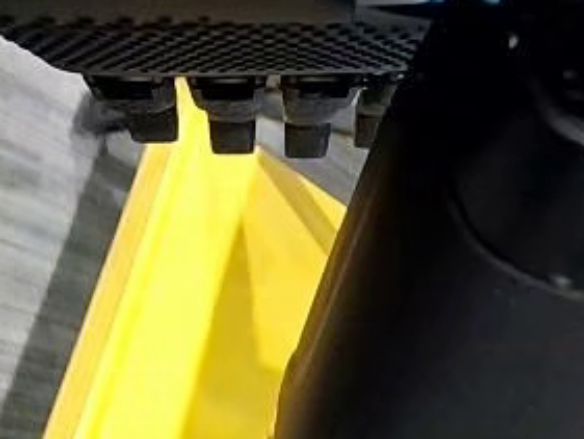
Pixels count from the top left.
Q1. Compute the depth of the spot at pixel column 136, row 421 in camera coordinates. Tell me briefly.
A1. Close to 48.8 cm.

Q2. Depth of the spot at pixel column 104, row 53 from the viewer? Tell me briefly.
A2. Roughly 8.9 cm from the viewpoint.

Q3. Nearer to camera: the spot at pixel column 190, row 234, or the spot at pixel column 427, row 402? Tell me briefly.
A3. I'd say the spot at pixel column 427, row 402.

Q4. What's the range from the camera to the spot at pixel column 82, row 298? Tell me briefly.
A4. It's 65.6 cm away.

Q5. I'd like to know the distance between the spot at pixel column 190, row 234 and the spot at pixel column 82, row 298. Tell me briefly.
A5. Roughly 20.0 cm.

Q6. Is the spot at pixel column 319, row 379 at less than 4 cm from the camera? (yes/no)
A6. No.

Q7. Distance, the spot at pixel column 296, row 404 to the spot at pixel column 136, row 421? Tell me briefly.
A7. I'd say 43.2 cm.

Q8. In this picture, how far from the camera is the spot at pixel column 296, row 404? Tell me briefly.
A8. I'd estimate 9.4 cm.

